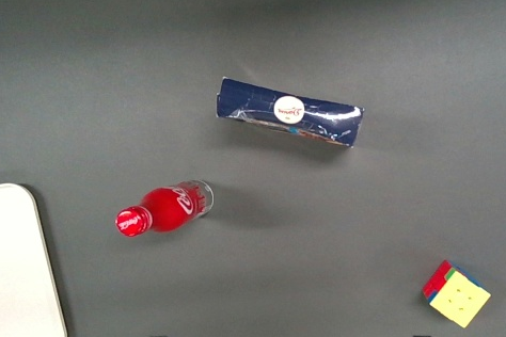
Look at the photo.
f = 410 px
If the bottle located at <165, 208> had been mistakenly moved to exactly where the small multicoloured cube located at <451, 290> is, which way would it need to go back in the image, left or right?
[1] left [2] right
1
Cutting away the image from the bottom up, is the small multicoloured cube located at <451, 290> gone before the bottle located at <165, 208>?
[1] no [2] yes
2
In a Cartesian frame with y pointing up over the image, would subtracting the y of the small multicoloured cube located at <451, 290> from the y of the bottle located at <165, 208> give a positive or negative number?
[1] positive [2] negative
1
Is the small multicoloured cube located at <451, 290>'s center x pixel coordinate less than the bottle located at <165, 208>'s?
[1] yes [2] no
2
